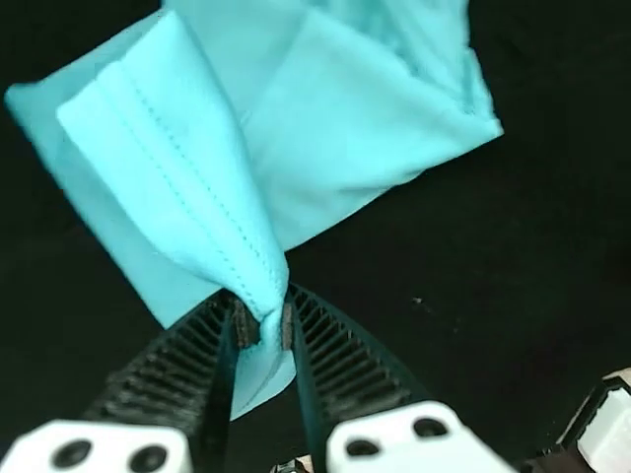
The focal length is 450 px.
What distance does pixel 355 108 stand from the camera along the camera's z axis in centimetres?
19.6

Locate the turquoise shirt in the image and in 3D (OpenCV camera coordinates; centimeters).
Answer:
(325, 128), at (0.9, -4.5, 19.8)

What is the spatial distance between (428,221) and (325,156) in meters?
0.062

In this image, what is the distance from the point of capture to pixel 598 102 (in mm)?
205

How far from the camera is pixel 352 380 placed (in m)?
0.091

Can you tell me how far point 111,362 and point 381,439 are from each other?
220 millimetres

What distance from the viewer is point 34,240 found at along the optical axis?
9.22 inches

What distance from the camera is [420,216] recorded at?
8.68 inches

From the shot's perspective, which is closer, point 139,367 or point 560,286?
point 139,367

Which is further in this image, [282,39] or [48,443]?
[282,39]

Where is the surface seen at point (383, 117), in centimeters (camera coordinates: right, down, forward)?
(3.4, -4.9, 19.5)

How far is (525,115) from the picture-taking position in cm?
20.7

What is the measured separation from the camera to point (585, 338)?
23.6 cm

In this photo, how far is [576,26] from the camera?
196 mm

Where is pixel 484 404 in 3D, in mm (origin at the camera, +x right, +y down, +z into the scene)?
(99, 96, 248)

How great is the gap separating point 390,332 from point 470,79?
13.0 centimetres

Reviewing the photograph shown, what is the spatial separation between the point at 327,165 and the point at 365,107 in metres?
0.029
